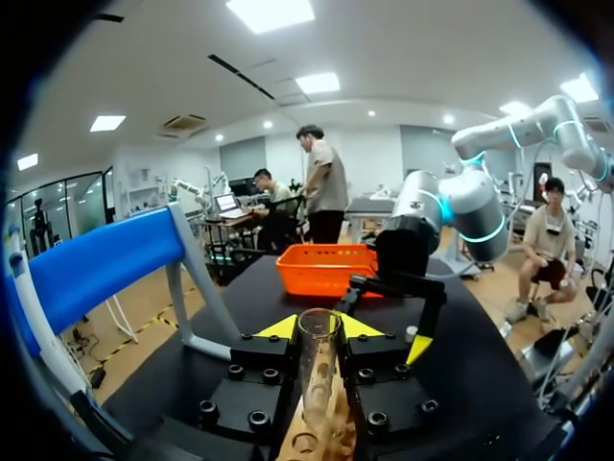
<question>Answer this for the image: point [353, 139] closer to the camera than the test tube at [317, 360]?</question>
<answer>No</answer>
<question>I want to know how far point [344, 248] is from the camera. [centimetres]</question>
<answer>58.2 cm</answer>
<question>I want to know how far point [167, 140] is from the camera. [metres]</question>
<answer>3.362 m</answer>
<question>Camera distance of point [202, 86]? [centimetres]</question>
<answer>188.1 cm</answer>
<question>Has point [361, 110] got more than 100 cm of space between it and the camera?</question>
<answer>Yes</answer>
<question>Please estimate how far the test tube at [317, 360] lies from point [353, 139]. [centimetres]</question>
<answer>531.6 cm</answer>
